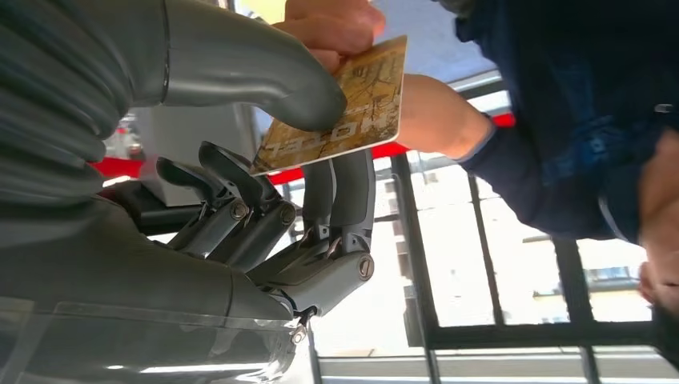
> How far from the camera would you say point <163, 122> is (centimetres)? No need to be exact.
Approximately 69 centimetres
